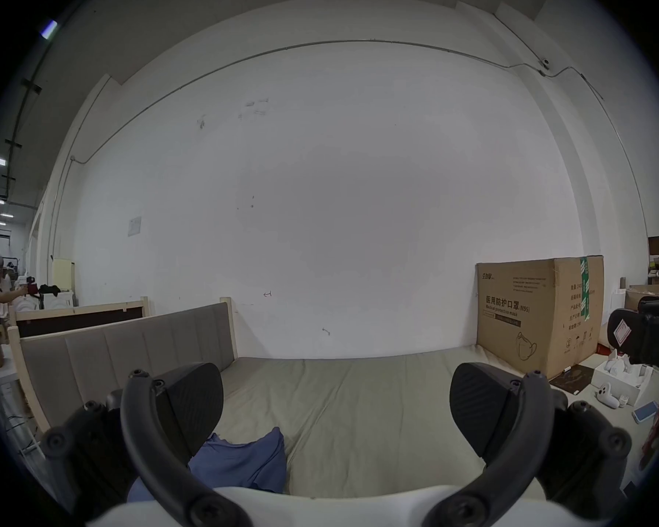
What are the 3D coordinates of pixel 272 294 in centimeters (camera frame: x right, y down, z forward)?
(-33.3, 17.8, 118.7)

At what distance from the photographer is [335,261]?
115.7cm

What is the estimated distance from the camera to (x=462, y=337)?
1.05 meters

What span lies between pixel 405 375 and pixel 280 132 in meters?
1.63

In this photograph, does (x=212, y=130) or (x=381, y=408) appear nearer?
(x=381, y=408)

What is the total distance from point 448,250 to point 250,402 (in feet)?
4.11

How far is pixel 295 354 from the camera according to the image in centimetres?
115.3

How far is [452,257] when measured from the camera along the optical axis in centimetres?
108.3

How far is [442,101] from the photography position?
3.619ft

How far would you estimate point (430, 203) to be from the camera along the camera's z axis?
3.639 ft

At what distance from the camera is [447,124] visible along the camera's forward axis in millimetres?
1098

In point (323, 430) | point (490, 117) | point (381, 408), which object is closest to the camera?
point (323, 430)

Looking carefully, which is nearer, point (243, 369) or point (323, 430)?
point (323, 430)

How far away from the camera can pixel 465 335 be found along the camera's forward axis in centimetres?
104.7

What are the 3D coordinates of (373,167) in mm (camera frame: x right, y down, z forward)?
(263, -582, 1158)

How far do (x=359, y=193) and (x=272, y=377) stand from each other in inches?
43.07

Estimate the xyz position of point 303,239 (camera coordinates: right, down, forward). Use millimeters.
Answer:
(-148, -140, 1184)

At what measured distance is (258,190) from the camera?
123.0cm

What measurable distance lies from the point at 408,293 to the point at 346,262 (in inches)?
15.34

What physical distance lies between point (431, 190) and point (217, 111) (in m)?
1.79

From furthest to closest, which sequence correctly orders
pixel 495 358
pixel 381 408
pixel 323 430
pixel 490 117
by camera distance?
1. pixel 490 117
2. pixel 495 358
3. pixel 381 408
4. pixel 323 430

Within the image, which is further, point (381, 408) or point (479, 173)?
point (479, 173)

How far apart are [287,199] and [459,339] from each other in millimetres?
1347
